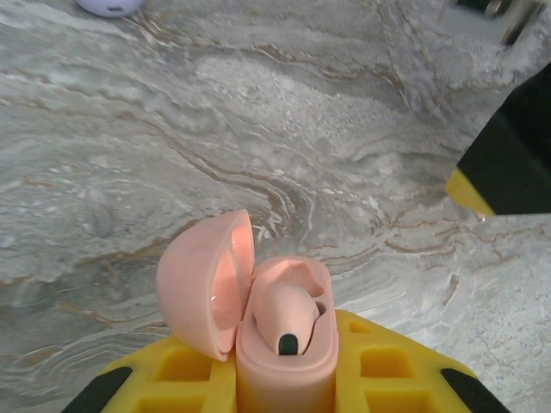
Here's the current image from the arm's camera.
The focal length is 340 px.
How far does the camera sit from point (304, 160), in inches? Roughly 8.7 in.
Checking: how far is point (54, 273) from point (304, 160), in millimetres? Roughly 151 mm.
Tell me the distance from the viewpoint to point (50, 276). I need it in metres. Roughly 0.157 m.
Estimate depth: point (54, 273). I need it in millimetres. Roughly 158 mm.
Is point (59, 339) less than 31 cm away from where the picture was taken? Yes.
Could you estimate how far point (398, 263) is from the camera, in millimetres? Roughly 208 mm.
